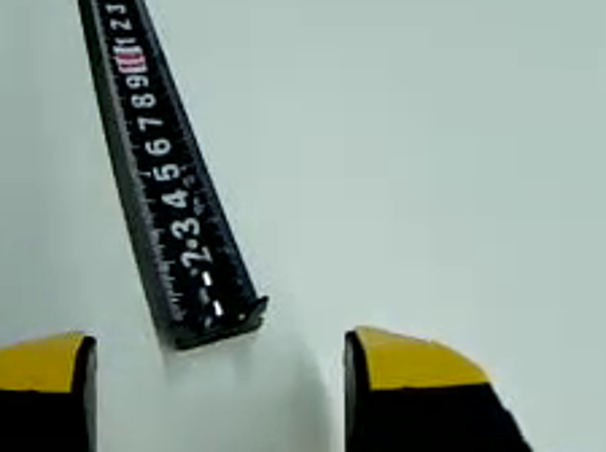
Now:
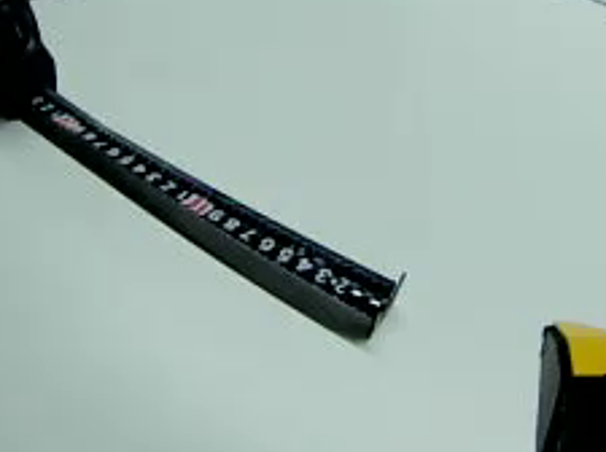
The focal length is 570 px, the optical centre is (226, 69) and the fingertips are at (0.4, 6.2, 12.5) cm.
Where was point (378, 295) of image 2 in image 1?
[227, 308]
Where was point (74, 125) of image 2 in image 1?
out of view
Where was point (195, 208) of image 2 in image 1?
[124, 62]
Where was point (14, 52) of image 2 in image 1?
out of view
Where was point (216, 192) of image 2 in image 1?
[163, 62]
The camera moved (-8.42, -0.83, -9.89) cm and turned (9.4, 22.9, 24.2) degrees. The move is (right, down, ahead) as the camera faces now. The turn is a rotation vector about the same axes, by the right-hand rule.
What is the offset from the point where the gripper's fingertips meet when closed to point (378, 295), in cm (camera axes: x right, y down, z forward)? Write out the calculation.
Same point in image 1: (227, 308)
Lens distortion: noticeable, but triangulation still works here
Without the rotation = (227, 308) rotated by (-9.4, -22.9, -24.2) degrees = (122, 466)
Shift in x = 122 - 378 = -256 px
Pixels from centre = 122 - 226 = -104 px
Depth = (focal length × move right - pixels from centre × move ahead) / shift = (570 × (-8.42) - (-104) × (-9.89)) / (-256) = (-4799.4 - 1028.56) / (-256) = -5827.96 / (-256) = 22.8 cm
Right of the camera ≈ 6.6 cm
Down from the camera ≈ 9.9 cm
From the fingertips = (right, down, depth) - fingertips = (6.6, 9.9, 22.8) - (0.4, 6.2, 12.5) = (6.2, 3.7, 10.3) cm
If I closed now, would that point be between the fingertips? no
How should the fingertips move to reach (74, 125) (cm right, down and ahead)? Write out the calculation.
Same point in image 1: out of view, so can't triangulate
Estimated depth ≈ 31.7 cm
Right of the camera ≈ -8.7 cm
Down from the camera ≈ 3.2 cm
From the fingertips = (right, down, depth) - fingertips = (-8.7, 3.2, 31.7) - (0.4, 6.2, 12.5) = (-9.1, -3.0, 19.2) cm
If I closed now, would that point be between the fingertips? no
